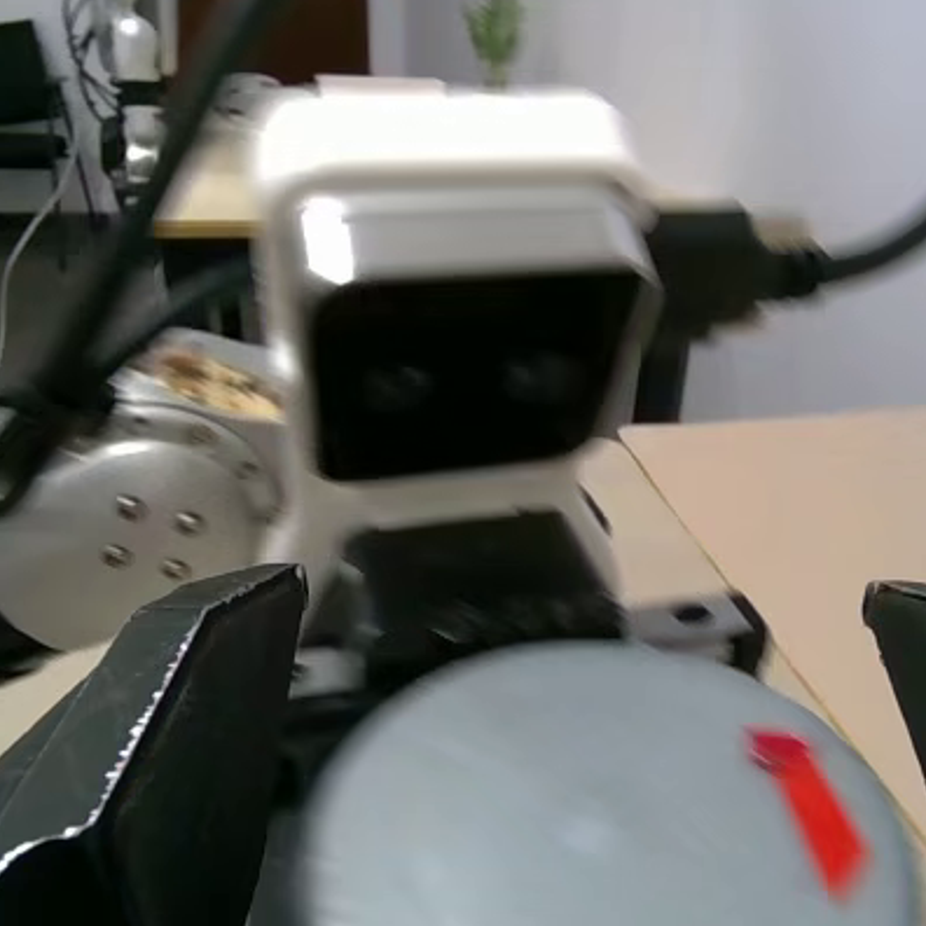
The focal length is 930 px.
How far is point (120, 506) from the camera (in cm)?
17.7
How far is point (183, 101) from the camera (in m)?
0.11
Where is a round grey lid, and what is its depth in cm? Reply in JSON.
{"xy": [553, 810], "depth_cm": 8.4}
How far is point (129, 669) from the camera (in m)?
0.07
